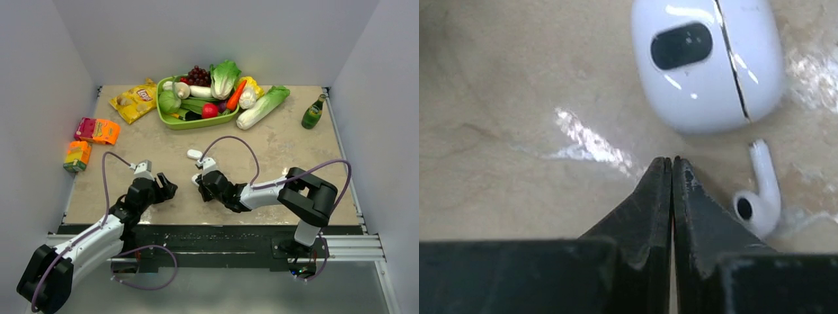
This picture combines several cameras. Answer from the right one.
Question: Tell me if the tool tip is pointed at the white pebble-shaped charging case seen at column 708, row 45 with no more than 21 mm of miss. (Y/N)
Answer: N.

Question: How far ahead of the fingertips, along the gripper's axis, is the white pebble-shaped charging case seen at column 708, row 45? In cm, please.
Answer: 1.7

